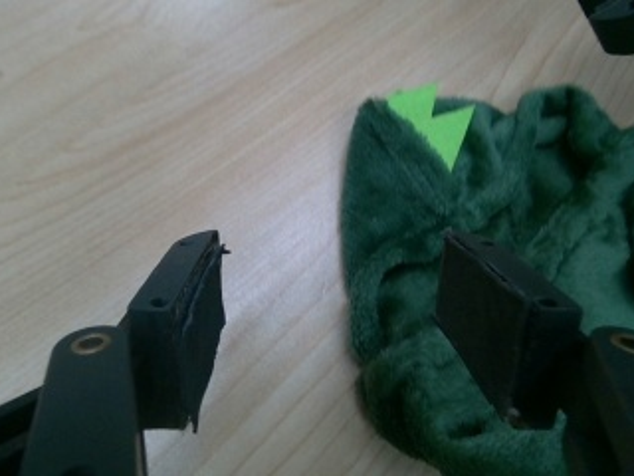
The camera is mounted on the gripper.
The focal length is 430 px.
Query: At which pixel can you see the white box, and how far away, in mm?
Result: I don't see a white box.
